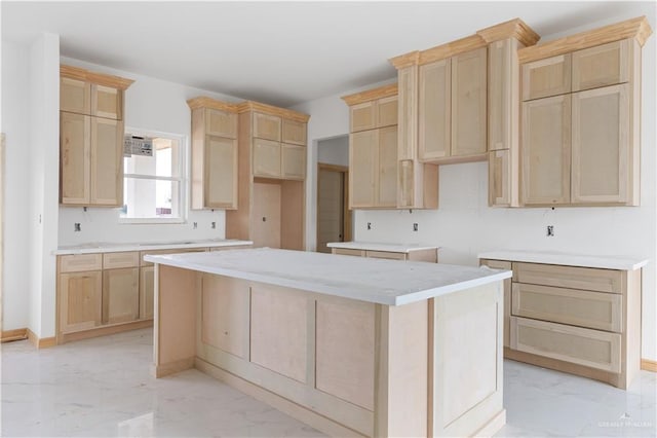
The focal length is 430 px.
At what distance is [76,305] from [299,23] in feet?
10.9

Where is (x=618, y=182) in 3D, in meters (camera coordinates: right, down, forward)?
(2.23, -0.28, 3.29)

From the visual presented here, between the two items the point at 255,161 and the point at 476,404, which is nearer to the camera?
the point at 476,404

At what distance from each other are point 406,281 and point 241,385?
152 centimetres

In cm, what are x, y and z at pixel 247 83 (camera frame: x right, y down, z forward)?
(-104, -174, 552)

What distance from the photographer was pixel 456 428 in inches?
83.5

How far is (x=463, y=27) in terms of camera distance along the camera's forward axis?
12.6 ft

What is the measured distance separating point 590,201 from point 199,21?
3.60 m

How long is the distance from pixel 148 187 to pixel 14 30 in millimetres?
2040

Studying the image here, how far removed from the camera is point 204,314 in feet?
10.7

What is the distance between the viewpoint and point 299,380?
2479mm

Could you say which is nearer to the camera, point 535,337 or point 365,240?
point 535,337

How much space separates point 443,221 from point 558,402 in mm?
2322

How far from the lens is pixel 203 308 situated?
10.7 feet

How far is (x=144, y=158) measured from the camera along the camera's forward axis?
5.27 m

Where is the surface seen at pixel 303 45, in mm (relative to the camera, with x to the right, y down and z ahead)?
(-251, -1725, 4270)

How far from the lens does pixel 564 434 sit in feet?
7.73

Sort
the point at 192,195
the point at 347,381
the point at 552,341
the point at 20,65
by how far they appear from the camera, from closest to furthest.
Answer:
the point at 347,381 → the point at 552,341 → the point at 20,65 → the point at 192,195

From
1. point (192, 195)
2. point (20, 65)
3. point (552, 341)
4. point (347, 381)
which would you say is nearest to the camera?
point (347, 381)

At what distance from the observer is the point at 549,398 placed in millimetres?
2852

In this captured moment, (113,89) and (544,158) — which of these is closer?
(544,158)

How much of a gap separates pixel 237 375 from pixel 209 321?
49cm

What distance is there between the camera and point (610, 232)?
358cm
